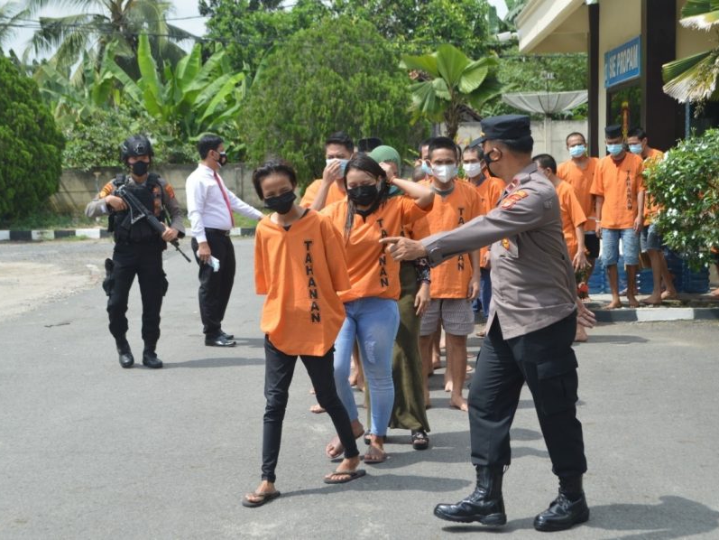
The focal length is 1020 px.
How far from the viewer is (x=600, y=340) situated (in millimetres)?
9719

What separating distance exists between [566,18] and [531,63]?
19735mm

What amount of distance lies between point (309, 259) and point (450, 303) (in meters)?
2.03

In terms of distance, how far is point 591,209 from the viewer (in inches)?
445

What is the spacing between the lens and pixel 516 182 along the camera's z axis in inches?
186

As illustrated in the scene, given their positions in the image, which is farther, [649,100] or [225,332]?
[649,100]

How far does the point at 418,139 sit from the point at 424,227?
2258cm

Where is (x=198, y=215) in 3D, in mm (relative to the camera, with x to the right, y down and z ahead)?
(-1495, -505, 9494)

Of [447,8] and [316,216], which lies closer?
[316,216]

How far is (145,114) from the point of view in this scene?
29.3m

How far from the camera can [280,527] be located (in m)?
4.81

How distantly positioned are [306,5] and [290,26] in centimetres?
128

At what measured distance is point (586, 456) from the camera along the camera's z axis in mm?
5925

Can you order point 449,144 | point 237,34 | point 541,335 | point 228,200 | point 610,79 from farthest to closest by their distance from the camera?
point 237,34 → point 610,79 → point 228,200 → point 449,144 → point 541,335

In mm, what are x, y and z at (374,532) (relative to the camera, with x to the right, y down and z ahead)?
(71, 1207, 4718)

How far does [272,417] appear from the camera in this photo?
5.21 m

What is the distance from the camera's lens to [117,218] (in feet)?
28.3

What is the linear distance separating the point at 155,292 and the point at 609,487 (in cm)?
469

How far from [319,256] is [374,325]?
2.00 ft

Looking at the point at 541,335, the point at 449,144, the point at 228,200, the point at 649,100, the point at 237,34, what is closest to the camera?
the point at 541,335

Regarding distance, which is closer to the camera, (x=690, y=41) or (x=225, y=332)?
(x=225, y=332)

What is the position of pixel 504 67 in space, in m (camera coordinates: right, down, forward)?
(5.47, -7.63, 38.56)

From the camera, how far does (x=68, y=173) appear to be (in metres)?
26.7
